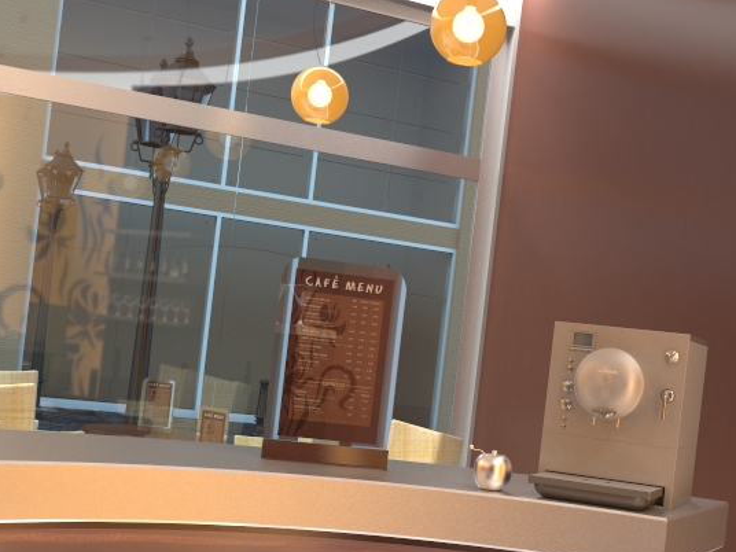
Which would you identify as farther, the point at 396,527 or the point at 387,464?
the point at 387,464

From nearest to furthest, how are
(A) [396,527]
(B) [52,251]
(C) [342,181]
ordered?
(A) [396,527] → (B) [52,251] → (C) [342,181]

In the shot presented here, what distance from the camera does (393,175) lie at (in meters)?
7.63

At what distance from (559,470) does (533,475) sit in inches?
5.0

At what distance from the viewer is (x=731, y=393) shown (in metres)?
5.17

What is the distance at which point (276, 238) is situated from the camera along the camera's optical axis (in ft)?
24.1

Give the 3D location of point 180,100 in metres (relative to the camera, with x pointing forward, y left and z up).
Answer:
(7.16, 1.06, 0.99)

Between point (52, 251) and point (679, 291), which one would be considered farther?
point (52, 251)

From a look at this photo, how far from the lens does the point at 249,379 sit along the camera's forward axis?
7284mm

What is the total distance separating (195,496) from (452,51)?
291 cm

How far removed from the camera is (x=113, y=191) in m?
7.03

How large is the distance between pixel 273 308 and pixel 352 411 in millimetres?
4872

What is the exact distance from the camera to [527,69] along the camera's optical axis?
25.2 feet

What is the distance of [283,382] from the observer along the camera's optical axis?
8.17 ft

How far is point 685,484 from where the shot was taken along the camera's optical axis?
7.92 feet

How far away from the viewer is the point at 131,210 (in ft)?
23.2

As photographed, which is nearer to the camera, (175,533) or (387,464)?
(175,533)

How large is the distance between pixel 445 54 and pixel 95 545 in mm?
2945

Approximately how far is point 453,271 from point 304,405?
533 centimetres

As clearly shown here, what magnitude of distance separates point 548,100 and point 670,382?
5242mm

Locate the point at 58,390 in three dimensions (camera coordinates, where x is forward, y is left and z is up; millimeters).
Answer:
(6900, 1708, -641)

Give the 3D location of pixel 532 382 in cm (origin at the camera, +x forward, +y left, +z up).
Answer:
(707, -96, -62)

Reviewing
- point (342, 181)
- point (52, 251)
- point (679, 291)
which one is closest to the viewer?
point (679, 291)
